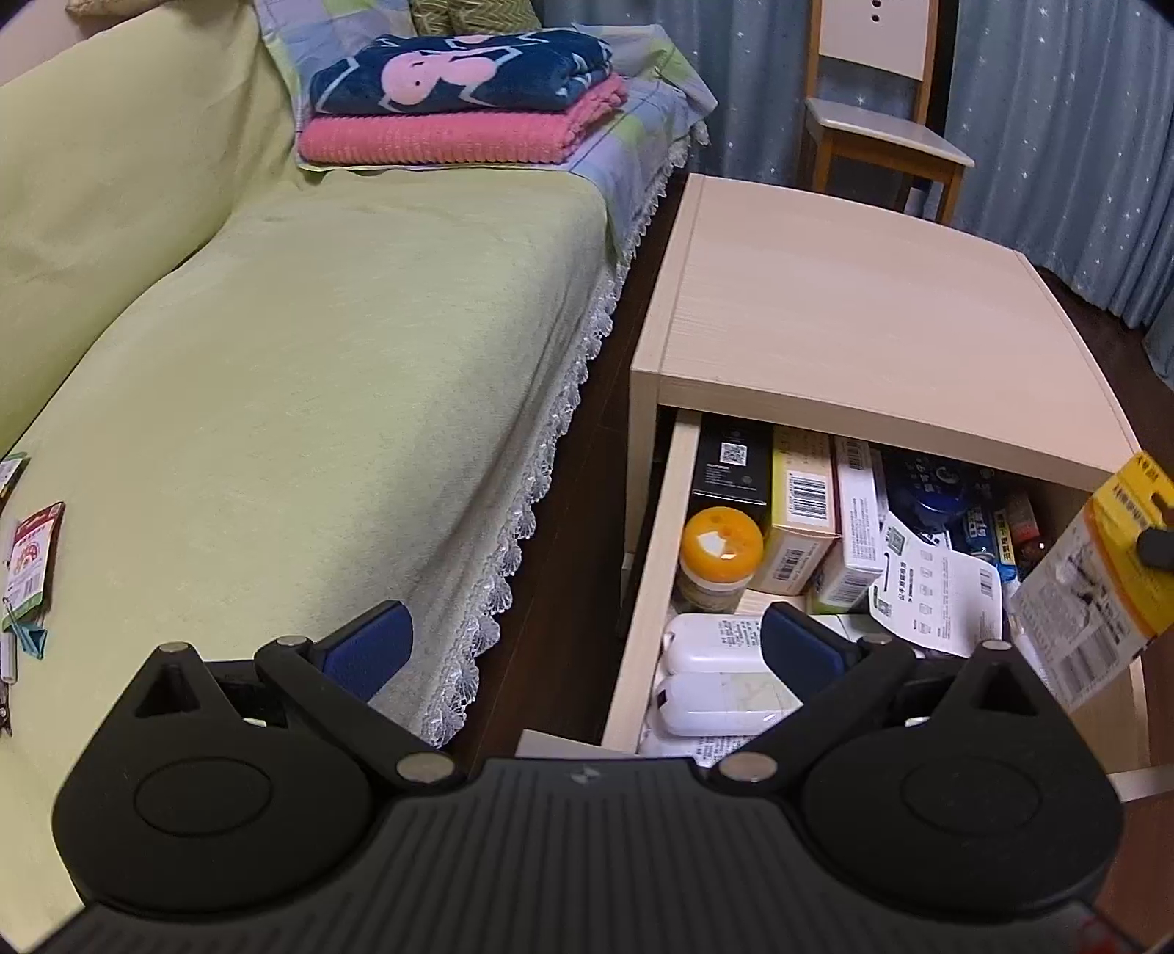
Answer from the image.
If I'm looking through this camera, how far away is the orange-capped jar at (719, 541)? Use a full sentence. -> In this image, the depth of the orange-capped jar at (719, 541) is roughly 28.1 centimeters.
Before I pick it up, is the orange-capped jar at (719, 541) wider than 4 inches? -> no
